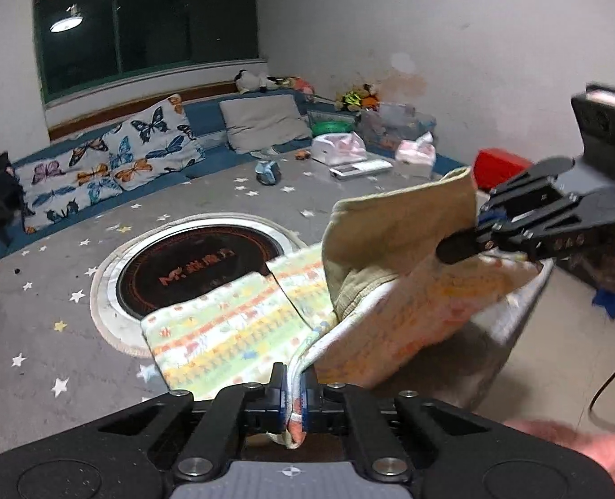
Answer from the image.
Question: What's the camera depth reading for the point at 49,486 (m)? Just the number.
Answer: 0.04

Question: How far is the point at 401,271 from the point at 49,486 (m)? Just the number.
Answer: 0.20

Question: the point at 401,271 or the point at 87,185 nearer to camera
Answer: point at 401,271

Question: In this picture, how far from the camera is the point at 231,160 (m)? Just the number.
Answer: 2.00

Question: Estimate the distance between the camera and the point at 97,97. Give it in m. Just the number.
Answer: 1.99

